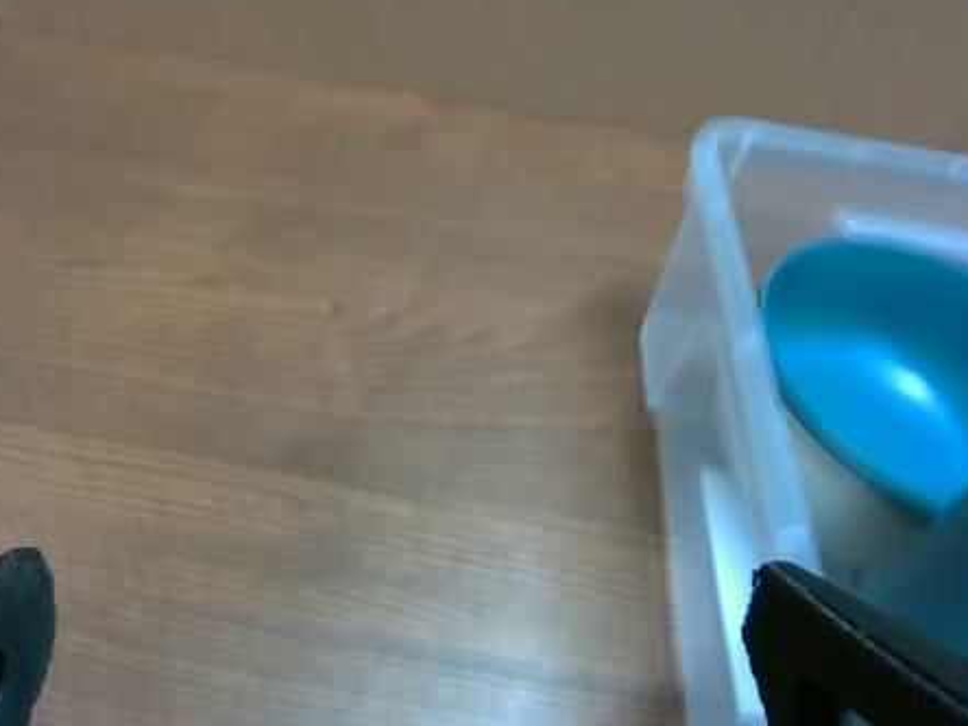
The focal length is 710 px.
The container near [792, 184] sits 36.7 centimetres from the gripper's fingertips.
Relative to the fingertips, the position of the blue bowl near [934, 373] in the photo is higher.
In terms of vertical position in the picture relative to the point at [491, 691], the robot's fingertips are further up.
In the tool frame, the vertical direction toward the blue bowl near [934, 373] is down.
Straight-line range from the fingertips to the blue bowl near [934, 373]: 41.5 centimetres.
